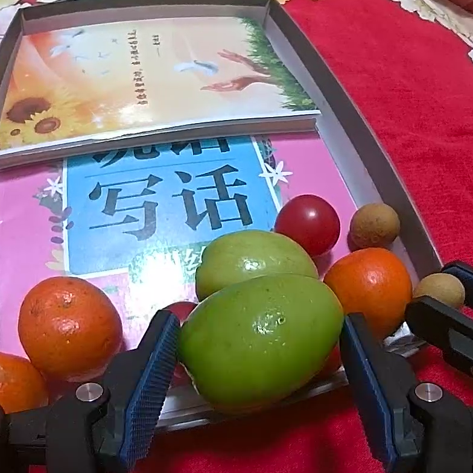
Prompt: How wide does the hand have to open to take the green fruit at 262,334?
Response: About 3.6 centimetres.

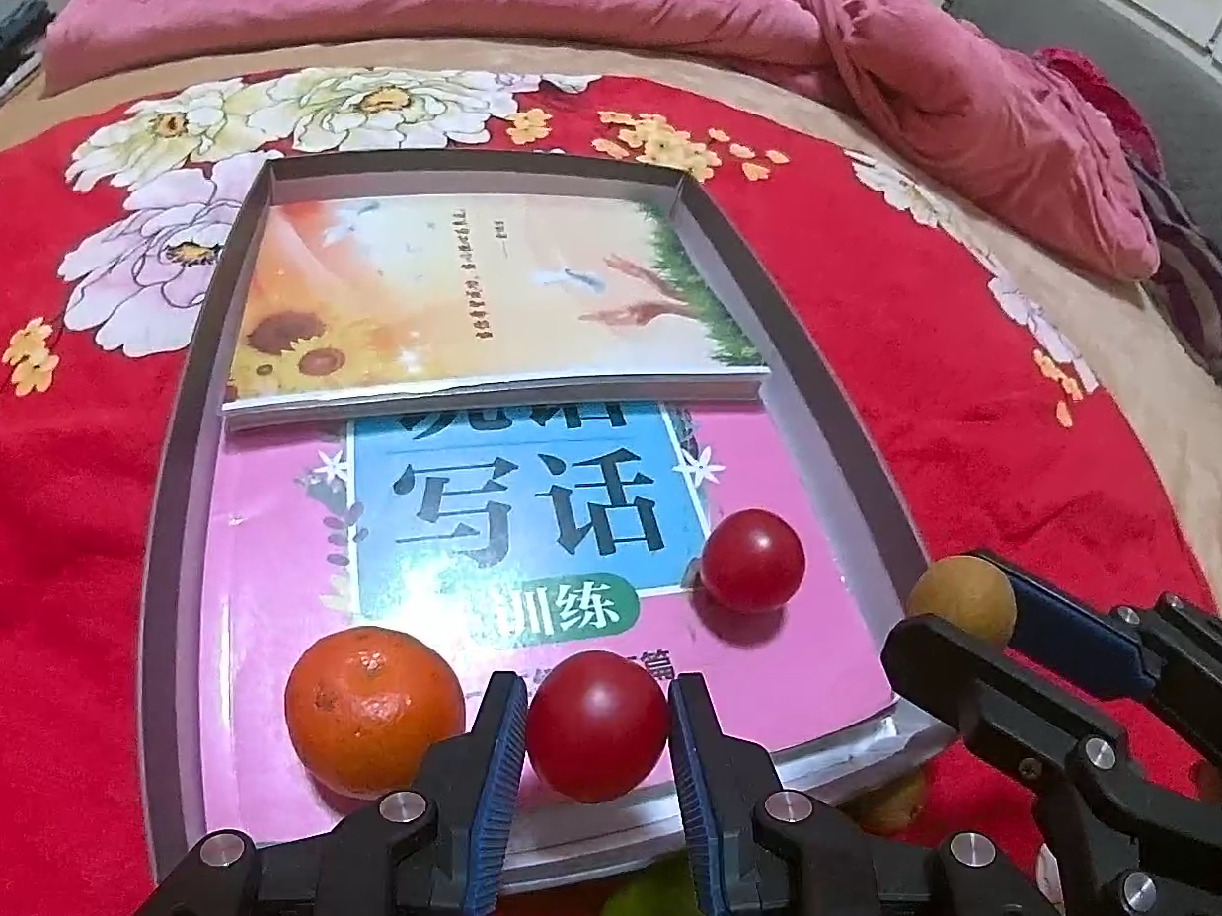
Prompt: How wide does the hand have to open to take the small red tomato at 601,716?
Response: About 2.7 centimetres.

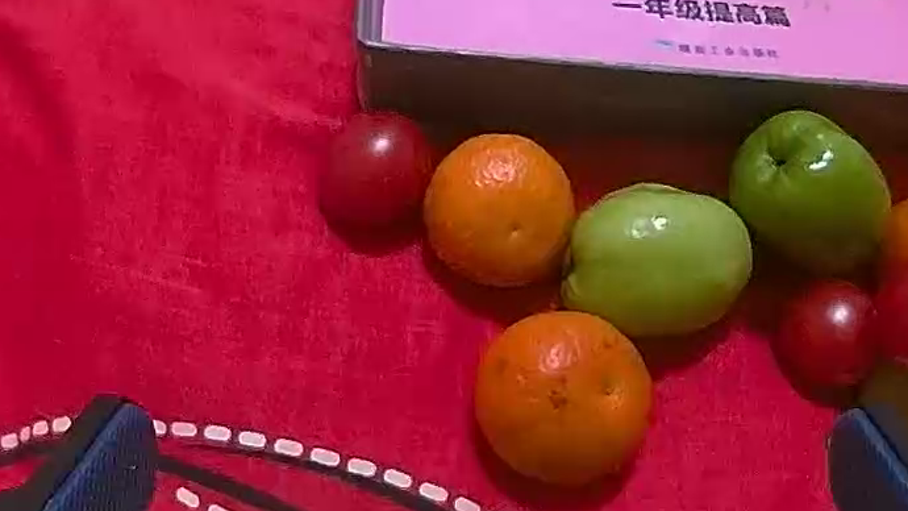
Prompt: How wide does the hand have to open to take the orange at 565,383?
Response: About 4.0 centimetres.

